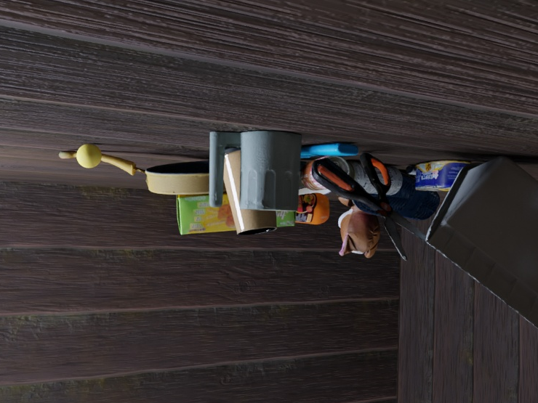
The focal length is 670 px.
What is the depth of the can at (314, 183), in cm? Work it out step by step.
Edges: (302, 170), (349, 170)
Real size across the view ~ 8.4 cm
Apparent size = 349 - 302 = 47 px
Distance = focal length * real size / apparent size = 670 * 8.4 / 47 = 119.7 cm
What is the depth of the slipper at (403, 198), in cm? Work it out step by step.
Edges: (355, 201), (435, 212)
Real size across the view ~ 17.9 cm
Apparent size = sqrt((435 - 355)**2 + (212 - 201)**2) = 81 px
Distance = focal length * real size / apparent size = 670 * 17.9 / 81 = 148.1 cm
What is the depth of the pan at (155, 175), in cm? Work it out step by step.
Edges: (58, 156), (209, 179)
Real size across the view ~ 28.3 cm
Apparent size = sqrt((209 - 58)**2 + (179 - 156)**2) = 153 px
Distance = focal length * real size / apparent size = 670 * 28.3 / 153 = 123.9 cm
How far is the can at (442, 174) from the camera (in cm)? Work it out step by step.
Edges: (414, 165), (467, 165)
Real size across the view ~ 9.7 cm
Apparent size = 467 - 414 = 53 px
Distance = focal length * real size / apparent size = 670 * 9.7 / 53 = 122.6 cm
